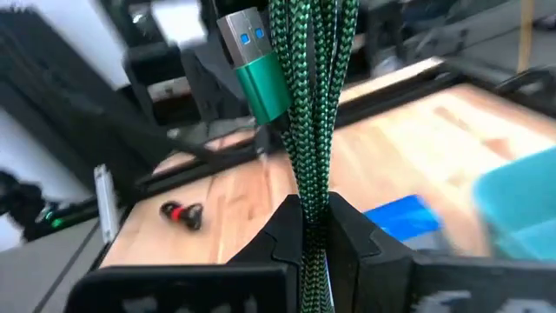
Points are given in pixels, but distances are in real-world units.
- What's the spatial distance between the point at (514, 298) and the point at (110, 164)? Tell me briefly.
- Approximately 64.7 cm.
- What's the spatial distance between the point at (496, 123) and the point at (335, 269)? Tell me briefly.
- Approximately 46.5 cm.
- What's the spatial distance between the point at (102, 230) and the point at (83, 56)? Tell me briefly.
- Approximately 290.1 cm.
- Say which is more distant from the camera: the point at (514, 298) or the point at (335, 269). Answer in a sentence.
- That would be the point at (335, 269).
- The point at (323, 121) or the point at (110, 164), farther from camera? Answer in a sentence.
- The point at (110, 164), it's more distant.
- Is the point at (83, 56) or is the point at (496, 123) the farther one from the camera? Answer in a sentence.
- It's the point at (83, 56).
